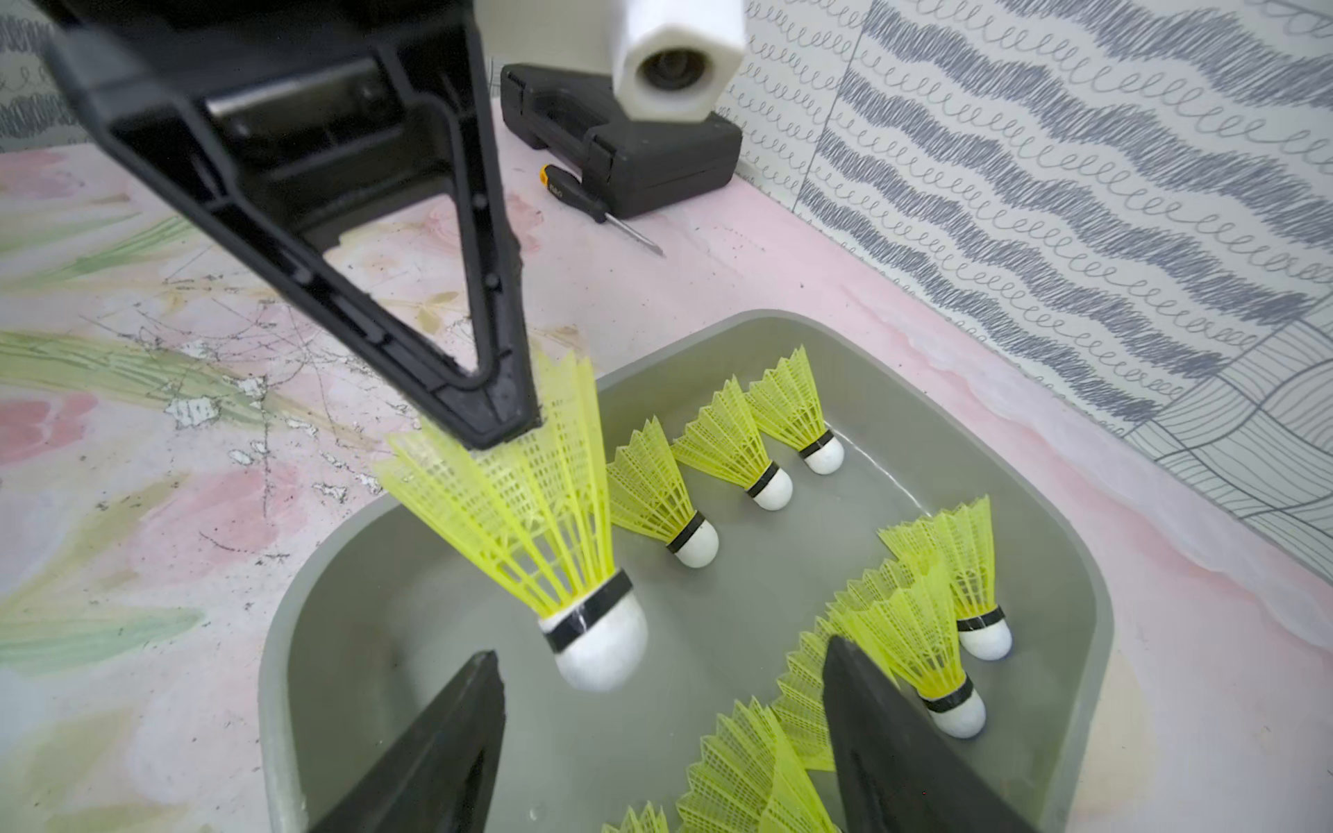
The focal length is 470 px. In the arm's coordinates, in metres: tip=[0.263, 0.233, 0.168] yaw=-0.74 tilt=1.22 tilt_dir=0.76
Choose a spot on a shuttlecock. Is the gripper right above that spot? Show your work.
Shuttlecock: pixel (516, 501)
Where the gripper would land: (593, 778)
Gap right in the image ≈ -0.037 m
Gap up in the image ≈ 0.033 m
Image right, in the arm's axes = (cos(yaw), sin(yaw)) = (cos(-0.74), sin(-0.74)) = (0.738, -0.674)
Image up, in the arm's axes = (-sin(yaw), cos(yaw)) = (0.674, 0.738)
Move = gap right * image right + gap up * image up = -0.037 * (0.738, -0.674) + 0.033 * (0.674, 0.738) = (-0.005, 0.049) m
Goal = tip + move = (0.263, 0.233) + (-0.005, 0.049) = (0.258, 0.282) m
Distance to move = sqrt((-0.005)^2 + 0.049^2) = 0.049 m
Lined up (within 0.02 m)? 0.049 >= 0.02, so no
